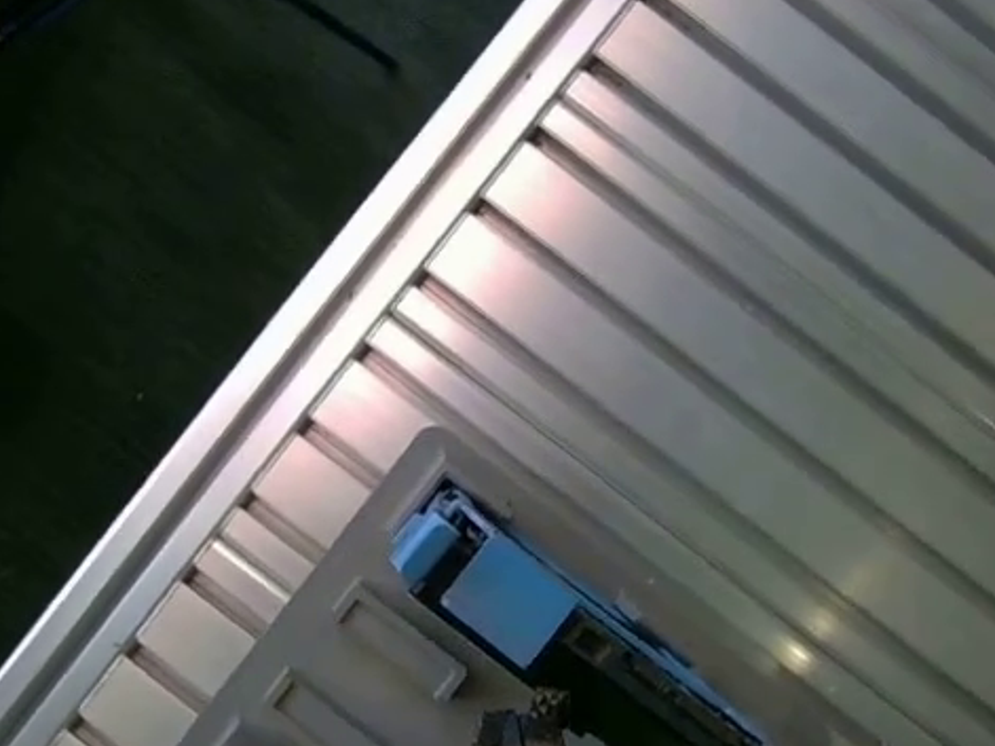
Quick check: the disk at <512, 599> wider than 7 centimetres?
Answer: Nope
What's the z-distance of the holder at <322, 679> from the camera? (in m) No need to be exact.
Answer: 0.34 metres
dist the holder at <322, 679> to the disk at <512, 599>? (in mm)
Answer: 175 millimetres
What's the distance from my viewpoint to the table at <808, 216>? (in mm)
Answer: 359 millimetres
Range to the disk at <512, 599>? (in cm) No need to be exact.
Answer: 20 centimetres
